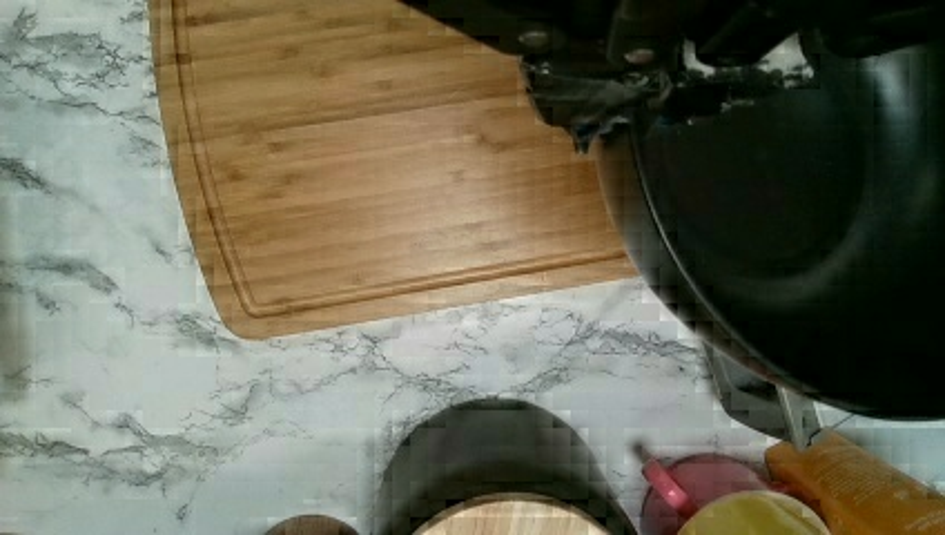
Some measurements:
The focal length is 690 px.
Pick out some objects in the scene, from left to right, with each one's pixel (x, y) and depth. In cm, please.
- wooden cutting board: [335, 161]; 45.7 cm
- black plastic part: [460, 453]; 39.9 cm
- pink mug: [678, 491]; 43.8 cm
- orange bottle: [854, 491]; 42.0 cm

